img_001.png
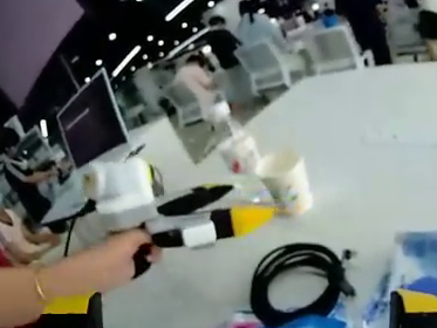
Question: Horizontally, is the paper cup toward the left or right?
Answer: right

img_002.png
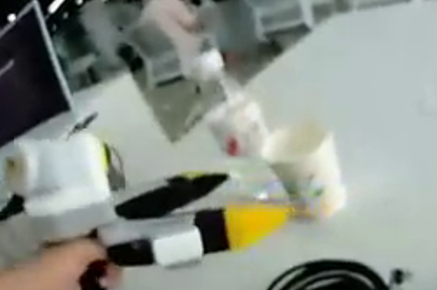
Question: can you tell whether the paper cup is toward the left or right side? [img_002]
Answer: right

